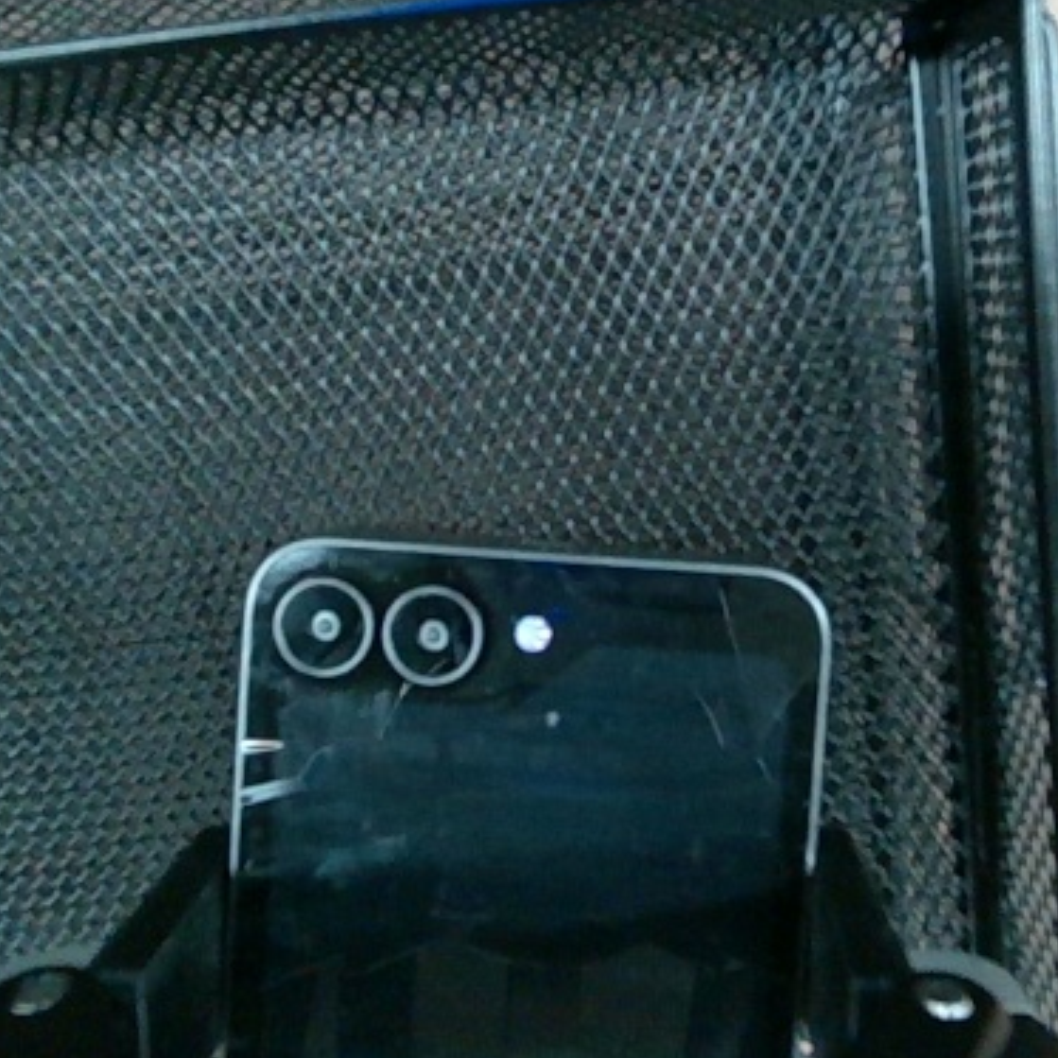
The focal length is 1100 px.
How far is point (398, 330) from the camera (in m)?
0.265
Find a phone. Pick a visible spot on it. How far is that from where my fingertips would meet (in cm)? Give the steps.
Where the fingertips would meet: at (533, 872), depth: about 16.4 cm
Phone: at (526, 772), depth: about 14.1 cm
Forward = object depth - fingertip depth = 14.1 - 16.4 = -2.3 cm
Right of the fingertips: about 0.1 cm
Down from the fingertips: about -2.1 cm
Total distance = sqrt(forward^2 + right^2 + down^2) = sqrt((-2.3)^2 + 0.1^2 + (-2.1)^2) = 3.1 cm
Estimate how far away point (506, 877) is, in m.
0.141
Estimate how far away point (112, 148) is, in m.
0.258
